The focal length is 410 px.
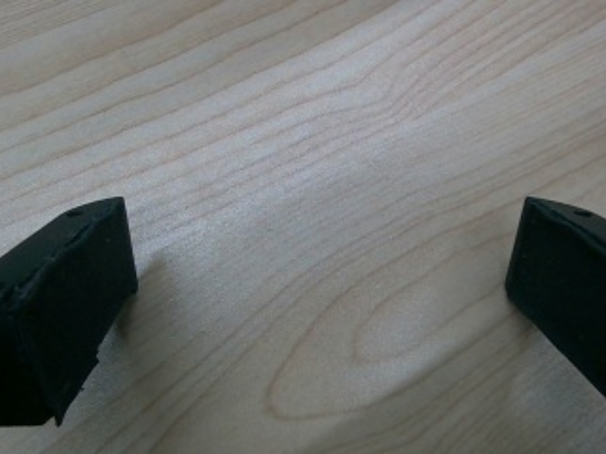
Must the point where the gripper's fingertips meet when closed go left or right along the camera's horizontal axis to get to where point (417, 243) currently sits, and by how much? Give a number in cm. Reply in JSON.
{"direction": "right", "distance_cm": 2.0}

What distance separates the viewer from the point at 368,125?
113mm

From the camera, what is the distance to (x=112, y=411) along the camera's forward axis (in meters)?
0.083

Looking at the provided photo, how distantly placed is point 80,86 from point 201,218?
0.056 metres

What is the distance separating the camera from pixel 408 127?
114 mm

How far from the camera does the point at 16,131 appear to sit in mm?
107

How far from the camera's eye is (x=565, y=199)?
107 millimetres

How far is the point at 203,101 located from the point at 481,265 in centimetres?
8.5

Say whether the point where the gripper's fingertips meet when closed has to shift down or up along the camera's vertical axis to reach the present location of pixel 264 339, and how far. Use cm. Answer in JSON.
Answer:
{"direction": "down", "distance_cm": 1.8}

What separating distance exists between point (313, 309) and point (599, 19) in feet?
0.437

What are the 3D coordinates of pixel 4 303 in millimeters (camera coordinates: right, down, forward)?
(-38, 10, 51)

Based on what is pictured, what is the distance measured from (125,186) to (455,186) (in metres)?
0.085

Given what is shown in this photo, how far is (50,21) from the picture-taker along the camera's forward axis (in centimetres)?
12.4

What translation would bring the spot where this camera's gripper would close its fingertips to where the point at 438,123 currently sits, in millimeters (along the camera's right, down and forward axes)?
(30, -35, 2)

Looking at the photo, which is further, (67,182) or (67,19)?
(67,19)

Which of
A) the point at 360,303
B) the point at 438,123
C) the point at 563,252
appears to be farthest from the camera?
the point at 438,123

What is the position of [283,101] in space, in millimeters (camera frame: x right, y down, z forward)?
(-6, -35, 115)

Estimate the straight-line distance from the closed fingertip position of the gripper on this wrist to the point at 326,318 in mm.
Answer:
25

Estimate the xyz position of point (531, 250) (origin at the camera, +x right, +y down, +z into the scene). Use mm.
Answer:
(44, 5, 81)

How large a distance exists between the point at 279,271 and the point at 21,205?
0.217 feet

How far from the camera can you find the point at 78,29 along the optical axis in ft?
0.403

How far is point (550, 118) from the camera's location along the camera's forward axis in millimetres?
117

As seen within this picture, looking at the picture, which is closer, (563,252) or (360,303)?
(563,252)

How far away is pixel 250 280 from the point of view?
0.313 feet

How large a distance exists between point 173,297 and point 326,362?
0.123 feet

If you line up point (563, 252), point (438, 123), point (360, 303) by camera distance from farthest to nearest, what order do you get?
point (438, 123)
point (360, 303)
point (563, 252)
